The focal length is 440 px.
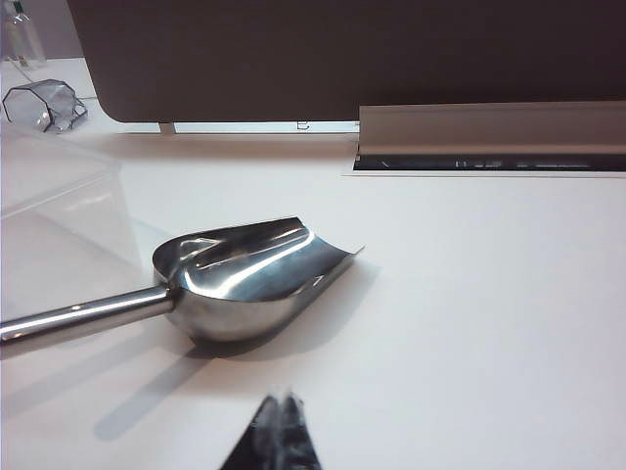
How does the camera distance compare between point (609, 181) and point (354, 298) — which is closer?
point (354, 298)

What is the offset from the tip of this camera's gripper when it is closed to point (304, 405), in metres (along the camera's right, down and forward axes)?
(0.000, 0.068, 0.176)

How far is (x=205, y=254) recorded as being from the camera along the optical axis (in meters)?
0.36

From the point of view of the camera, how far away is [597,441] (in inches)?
9.47

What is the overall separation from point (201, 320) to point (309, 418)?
9.3 centimetres

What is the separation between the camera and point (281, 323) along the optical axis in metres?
0.33

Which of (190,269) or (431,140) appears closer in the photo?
(190,269)

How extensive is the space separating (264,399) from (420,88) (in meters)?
0.47

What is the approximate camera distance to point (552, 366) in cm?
28.7

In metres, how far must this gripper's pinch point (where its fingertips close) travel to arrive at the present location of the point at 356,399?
0.19

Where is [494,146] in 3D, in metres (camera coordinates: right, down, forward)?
(0.240, -0.119, 0.610)

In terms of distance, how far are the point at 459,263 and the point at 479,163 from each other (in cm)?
23.6

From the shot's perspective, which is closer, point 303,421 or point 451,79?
point 303,421

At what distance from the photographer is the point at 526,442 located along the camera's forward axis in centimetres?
24.3

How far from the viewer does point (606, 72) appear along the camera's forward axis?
0.55 metres

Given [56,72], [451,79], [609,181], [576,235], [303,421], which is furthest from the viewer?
[56,72]

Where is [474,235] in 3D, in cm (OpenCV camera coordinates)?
(14.9, 0.2, 42.6)

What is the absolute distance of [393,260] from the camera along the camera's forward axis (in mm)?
397

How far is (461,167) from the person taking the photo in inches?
22.15

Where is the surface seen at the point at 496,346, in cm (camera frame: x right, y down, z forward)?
(12.1, 7.7, 30.4)

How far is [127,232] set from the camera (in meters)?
0.39

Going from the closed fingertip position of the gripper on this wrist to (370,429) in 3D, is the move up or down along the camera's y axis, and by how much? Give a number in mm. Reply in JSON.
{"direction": "down", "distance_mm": 75}

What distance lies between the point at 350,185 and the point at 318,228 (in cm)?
10.6

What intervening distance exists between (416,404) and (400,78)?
1.486ft

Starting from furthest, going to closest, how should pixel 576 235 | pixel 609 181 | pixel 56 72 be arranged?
pixel 56 72, pixel 609 181, pixel 576 235

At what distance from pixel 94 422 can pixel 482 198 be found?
16.33 inches

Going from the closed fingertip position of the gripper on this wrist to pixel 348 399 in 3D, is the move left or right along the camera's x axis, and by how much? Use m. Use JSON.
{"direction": "right", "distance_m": 0.027}
